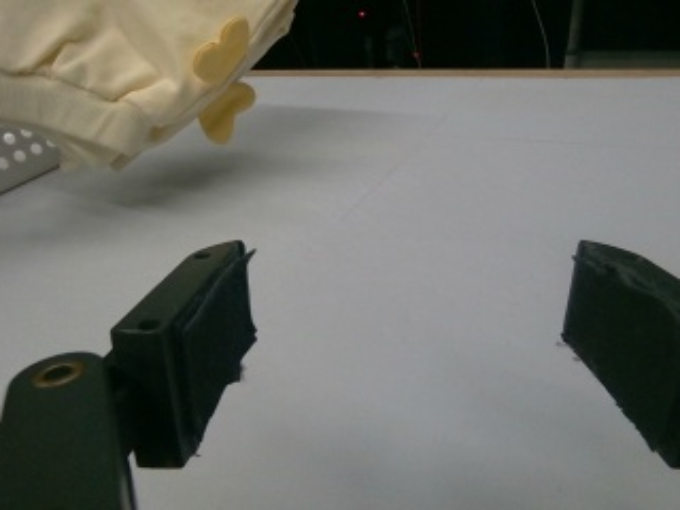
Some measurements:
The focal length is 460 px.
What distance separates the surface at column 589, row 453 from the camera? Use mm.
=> Approximately 135 mm
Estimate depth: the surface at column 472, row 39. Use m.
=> Approximately 1.381 m
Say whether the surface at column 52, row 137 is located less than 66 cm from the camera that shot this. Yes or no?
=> Yes
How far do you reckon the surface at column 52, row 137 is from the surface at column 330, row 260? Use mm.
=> Approximately 190 mm
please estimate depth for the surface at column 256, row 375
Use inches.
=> Approximately 7.4 in
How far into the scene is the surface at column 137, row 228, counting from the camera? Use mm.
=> Approximately 309 mm
